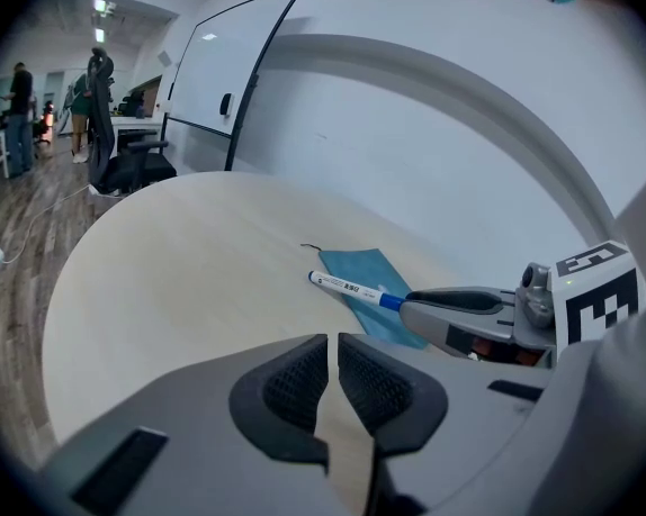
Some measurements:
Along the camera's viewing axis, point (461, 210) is 0.656 m out.
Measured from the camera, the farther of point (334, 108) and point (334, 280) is point (334, 108).
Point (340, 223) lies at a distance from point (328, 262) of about 0.233 m.
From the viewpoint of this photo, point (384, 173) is 0.764 m away.
